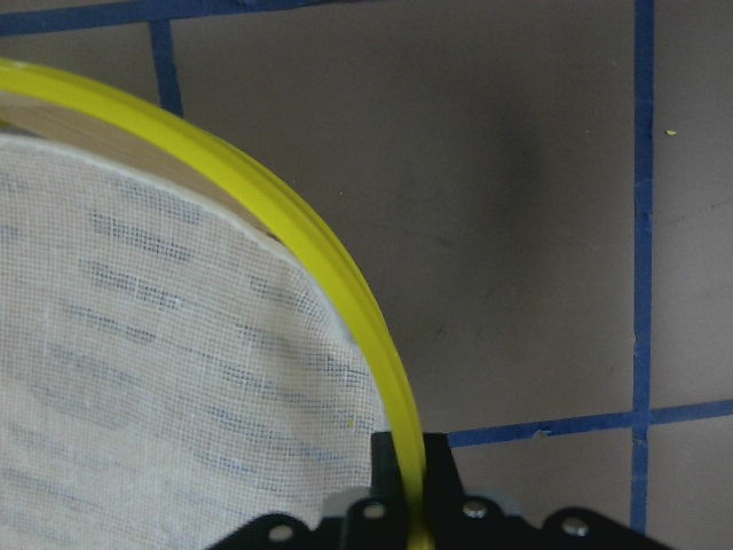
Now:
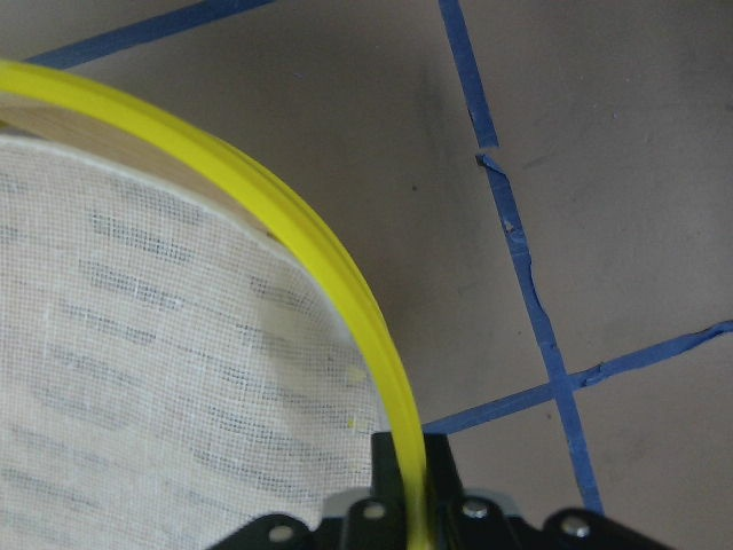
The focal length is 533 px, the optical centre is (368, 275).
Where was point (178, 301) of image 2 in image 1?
moved
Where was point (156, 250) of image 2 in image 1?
moved
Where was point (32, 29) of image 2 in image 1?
out of view
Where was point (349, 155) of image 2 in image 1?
hidden
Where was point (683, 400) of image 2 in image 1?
hidden
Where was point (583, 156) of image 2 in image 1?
hidden
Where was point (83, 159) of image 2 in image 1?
moved
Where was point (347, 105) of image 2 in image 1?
hidden
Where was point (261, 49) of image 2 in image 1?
out of view
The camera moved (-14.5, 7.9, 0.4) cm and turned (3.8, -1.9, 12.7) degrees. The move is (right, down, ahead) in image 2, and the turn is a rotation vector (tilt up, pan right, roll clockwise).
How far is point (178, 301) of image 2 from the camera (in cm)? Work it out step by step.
Same point in image 1: it moved, so can't triangulate
Depth by eye ≈ 16.2 cm
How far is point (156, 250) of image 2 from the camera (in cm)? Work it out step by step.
Same point in image 1: it moved, so can't triangulate
Depth by eye ≈ 15.7 cm
